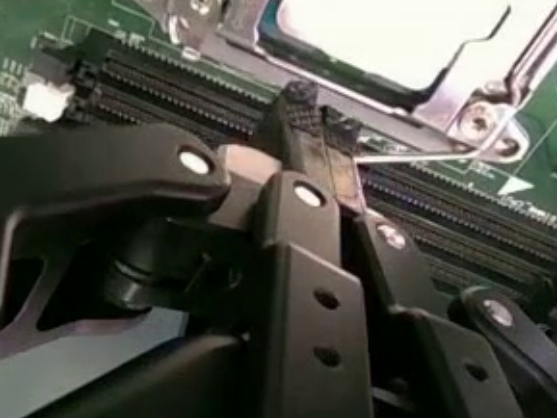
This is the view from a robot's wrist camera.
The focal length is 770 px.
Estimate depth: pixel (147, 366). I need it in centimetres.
8.1 cm
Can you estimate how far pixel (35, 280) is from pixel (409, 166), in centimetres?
12.1 cm
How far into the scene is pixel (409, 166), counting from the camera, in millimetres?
195 mm
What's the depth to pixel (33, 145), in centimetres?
9.5 cm
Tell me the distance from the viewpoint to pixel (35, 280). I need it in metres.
0.093 m
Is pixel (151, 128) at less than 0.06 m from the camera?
no
